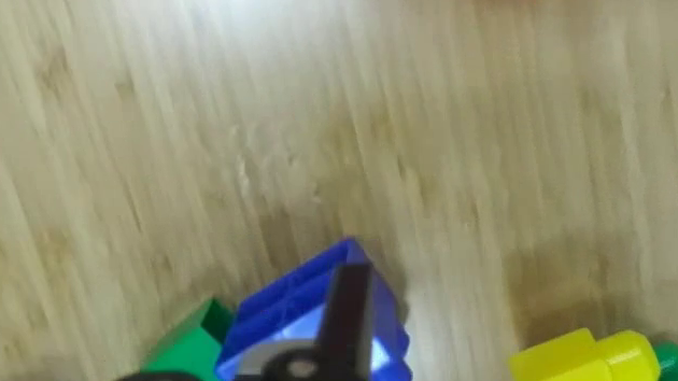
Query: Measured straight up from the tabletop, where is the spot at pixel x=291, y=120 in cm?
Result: 0.0 cm
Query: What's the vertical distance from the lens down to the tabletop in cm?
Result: 33.7 cm
